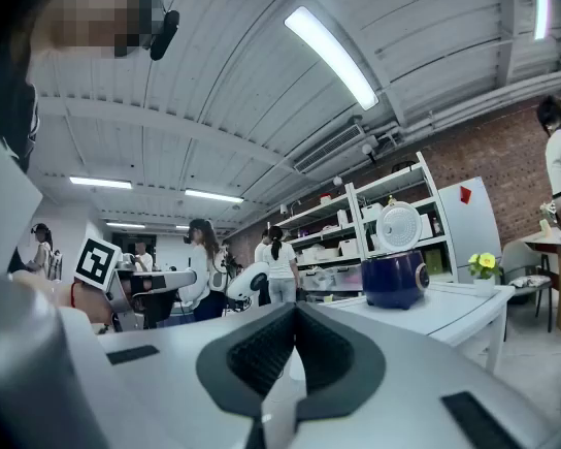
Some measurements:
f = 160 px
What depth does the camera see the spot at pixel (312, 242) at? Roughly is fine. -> Somewhere near 3.0 meters.
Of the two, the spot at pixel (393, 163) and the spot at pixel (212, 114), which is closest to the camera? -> It's the spot at pixel (212, 114).
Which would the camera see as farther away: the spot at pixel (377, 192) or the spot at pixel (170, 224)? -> The spot at pixel (170, 224) is more distant.
